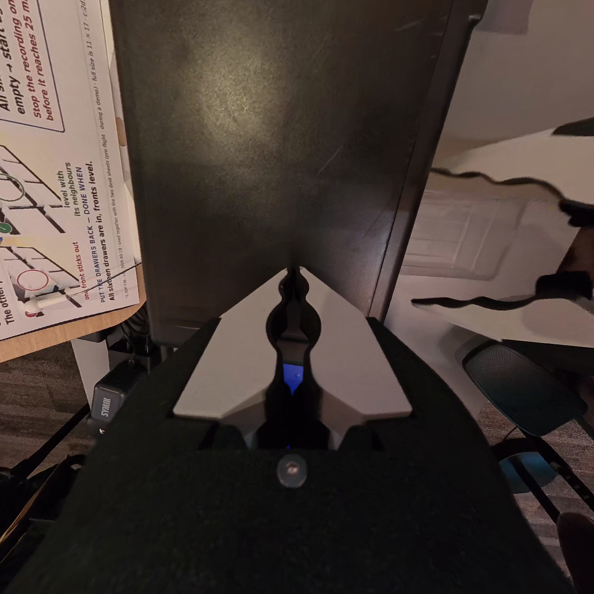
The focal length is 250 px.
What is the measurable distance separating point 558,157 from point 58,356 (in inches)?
70.01

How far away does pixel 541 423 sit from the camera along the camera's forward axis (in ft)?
1.337

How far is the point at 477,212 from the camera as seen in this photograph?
1.105 feet

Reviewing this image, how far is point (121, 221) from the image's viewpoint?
21.9 cm

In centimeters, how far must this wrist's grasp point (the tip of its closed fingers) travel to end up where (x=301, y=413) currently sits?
33.8

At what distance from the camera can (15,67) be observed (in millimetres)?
150

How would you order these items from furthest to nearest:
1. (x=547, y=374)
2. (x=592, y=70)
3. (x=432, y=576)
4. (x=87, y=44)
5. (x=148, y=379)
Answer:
1. (x=547, y=374)
2. (x=592, y=70)
3. (x=87, y=44)
4. (x=148, y=379)
5. (x=432, y=576)

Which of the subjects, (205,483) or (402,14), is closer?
(205,483)

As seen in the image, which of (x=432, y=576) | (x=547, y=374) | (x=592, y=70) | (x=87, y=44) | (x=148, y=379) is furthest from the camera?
(x=547, y=374)

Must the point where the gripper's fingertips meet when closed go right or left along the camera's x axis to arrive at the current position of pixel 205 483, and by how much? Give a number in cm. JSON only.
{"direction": "left", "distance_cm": 1.8}

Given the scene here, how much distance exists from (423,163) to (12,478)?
3.681ft

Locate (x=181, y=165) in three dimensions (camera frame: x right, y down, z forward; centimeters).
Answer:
(-6.1, -7.0, 13.2)

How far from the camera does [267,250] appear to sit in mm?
148

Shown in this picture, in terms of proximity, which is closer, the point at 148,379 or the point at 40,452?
the point at 148,379

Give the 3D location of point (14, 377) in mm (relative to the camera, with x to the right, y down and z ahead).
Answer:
(-1493, 426, 1318)

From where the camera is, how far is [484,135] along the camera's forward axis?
0.302 meters

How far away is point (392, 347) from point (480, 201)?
356 mm

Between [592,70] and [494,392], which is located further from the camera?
[494,392]

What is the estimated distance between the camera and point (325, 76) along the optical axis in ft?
0.377

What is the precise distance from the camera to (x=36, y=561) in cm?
4.2

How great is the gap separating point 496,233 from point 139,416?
17.37 inches

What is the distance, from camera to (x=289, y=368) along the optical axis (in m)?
0.437

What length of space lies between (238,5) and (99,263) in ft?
0.679

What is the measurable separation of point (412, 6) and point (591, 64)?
348 mm

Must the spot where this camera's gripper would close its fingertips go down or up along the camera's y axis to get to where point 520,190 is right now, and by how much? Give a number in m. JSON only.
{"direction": "up", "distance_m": 0.125}

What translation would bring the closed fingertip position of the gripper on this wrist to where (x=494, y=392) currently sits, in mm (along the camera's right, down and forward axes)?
(303, 161, 230)

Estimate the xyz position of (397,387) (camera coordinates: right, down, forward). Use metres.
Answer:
(0.029, 0.026, 0.071)
